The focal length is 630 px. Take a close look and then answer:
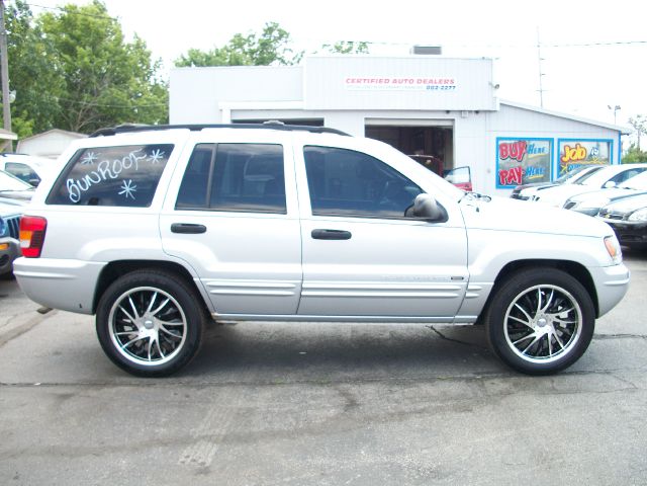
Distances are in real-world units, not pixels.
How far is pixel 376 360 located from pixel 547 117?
1979 cm

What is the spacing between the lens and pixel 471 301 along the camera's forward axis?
4766mm

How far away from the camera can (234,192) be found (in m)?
4.78

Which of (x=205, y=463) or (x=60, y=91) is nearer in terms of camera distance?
(x=205, y=463)

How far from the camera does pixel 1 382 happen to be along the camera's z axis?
15.9 feet

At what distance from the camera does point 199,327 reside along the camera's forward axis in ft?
15.7

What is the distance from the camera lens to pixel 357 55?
21.8 metres

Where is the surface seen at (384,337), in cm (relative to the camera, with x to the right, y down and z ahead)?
(58, 90, 599)

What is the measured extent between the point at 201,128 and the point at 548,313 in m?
3.07

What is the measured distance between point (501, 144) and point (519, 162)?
93 centimetres

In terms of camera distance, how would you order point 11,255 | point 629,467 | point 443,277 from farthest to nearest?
point 11,255
point 443,277
point 629,467

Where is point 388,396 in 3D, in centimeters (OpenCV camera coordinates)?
(47, 110, 452)

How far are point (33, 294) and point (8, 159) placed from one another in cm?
1057

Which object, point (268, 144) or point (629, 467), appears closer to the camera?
point (629, 467)

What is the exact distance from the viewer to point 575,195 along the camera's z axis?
1297 centimetres

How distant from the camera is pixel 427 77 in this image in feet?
70.6

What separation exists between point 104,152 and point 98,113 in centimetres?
4809

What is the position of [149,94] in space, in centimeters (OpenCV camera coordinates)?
(-1454, -1234, 5231)

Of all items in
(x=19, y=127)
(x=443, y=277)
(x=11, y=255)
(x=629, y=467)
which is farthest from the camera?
(x=19, y=127)

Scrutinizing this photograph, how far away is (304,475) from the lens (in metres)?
3.41

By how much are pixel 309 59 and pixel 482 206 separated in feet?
56.8

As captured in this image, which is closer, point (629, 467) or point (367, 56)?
point (629, 467)

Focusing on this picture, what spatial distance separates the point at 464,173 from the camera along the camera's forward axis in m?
18.0
